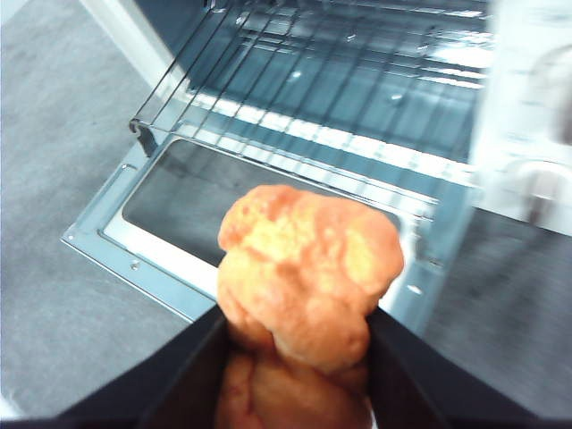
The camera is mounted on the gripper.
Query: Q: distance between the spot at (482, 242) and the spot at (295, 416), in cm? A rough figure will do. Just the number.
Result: 24
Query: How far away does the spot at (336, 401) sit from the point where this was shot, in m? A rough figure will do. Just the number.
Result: 0.09
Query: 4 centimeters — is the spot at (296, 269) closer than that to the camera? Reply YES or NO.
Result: NO
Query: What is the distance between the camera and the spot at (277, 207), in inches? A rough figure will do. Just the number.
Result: 4
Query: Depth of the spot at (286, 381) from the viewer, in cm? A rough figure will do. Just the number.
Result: 9
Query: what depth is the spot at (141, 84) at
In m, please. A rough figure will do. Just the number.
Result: 0.47
